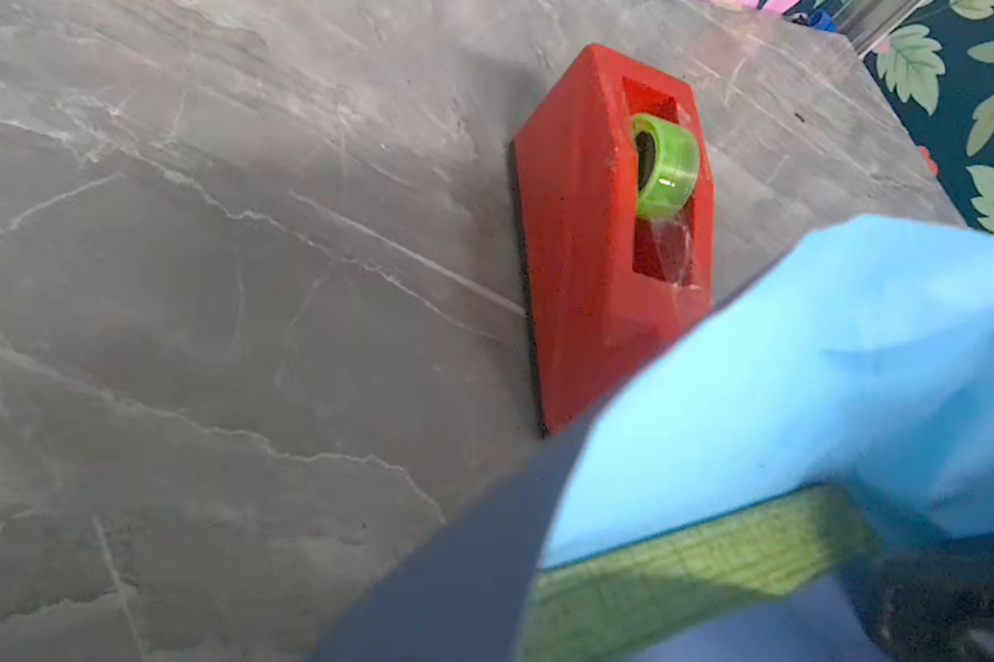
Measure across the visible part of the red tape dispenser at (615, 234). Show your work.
Real size ≈ 7.7 cm
Opposite edges: (523, 244), (710, 224)
Apparent size = √((710 - 523)² + (244 - 224)²) = 188 px
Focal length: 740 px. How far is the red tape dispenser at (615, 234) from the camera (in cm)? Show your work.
Distance = focal length × real size / apparent size = 740 × 7.7 / 188 = 30.3 cm
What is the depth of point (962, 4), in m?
0.617
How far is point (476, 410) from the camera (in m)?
0.289
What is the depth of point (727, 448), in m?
0.117
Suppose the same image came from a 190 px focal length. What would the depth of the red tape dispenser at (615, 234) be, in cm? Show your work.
Distance = focal length × real size / apparent size = 190 × 7.7 / 188 = 7.8 cm
